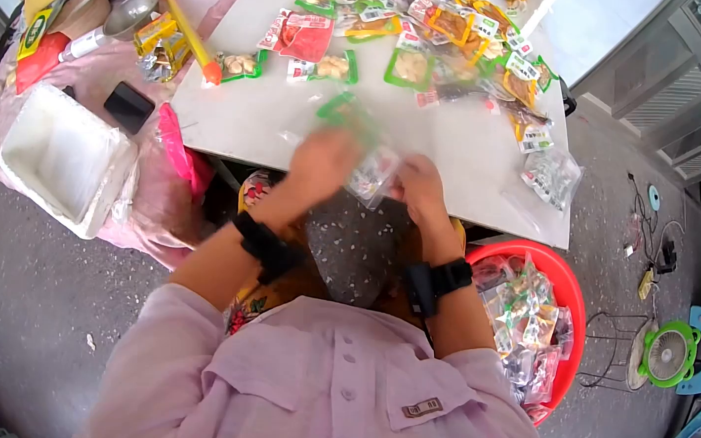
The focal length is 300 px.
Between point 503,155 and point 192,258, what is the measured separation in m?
0.516

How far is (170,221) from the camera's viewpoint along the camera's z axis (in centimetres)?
50.0

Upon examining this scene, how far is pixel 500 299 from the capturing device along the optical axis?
734mm

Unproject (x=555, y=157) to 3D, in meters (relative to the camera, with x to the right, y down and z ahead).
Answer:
(0.406, -0.117, 0.487)

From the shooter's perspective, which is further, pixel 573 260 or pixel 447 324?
pixel 573 260

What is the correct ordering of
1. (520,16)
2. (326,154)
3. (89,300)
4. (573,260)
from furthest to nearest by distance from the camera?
(573,260), (89,300), (520,16), (326,154)

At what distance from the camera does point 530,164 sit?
489mm

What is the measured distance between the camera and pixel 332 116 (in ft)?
1.490

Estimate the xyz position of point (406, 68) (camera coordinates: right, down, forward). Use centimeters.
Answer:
(10.6, -27.7, 50.6)

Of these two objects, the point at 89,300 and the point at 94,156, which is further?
the point at 89,300

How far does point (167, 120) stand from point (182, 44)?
0.211 meters

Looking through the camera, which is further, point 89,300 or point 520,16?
point 89,300

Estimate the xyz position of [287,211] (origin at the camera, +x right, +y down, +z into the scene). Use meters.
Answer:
(-0.075, -0.009, 0.354)

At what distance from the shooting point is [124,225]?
17.74 inches

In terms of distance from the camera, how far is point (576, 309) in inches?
29.83

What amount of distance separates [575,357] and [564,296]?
224mm

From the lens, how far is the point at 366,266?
2.981 feet

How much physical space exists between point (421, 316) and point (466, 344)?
0.242 ft

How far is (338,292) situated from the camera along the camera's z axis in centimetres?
88.2

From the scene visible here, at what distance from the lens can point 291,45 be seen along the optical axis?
1.593 ft

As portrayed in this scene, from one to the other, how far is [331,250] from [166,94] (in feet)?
2.038

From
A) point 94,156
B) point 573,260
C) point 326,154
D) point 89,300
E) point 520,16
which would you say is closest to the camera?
point 326,154

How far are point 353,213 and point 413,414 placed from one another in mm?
736
